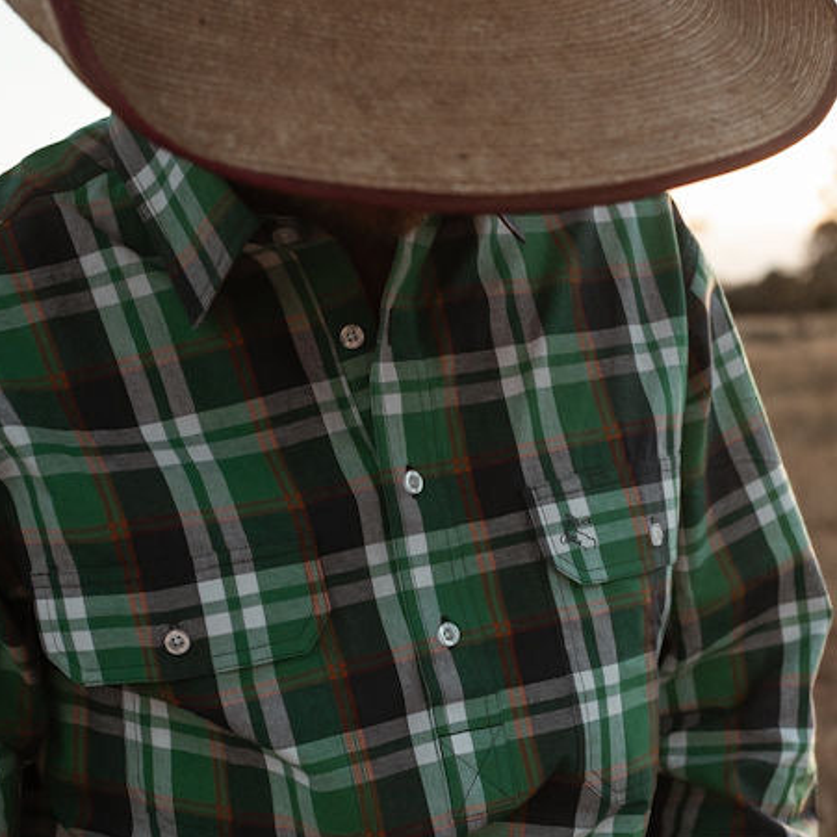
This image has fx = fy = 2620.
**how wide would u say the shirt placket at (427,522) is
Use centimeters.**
Approximately 4.1 centimeters.

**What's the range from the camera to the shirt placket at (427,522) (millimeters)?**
Approximately 1456 millimeters.

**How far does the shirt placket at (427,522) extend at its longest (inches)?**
Approximately 12.5 inches.

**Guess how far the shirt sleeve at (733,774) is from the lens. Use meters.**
Approximately 1.659 meters.

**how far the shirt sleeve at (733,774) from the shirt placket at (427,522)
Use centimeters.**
Approximately 31.2 centimeters.

